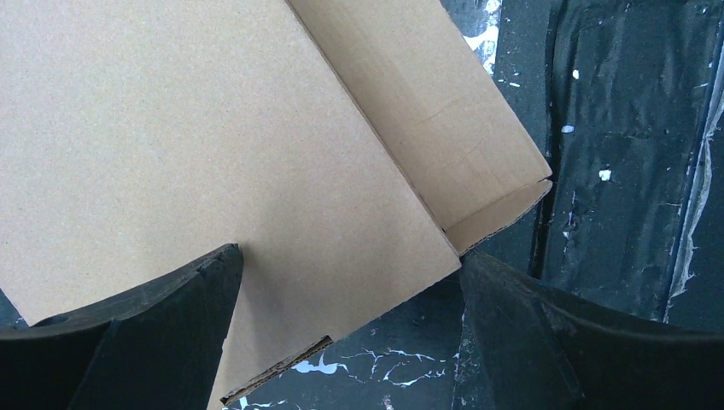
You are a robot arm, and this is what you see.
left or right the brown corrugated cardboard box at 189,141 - Left
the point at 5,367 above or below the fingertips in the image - Below
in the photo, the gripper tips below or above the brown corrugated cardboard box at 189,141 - Below
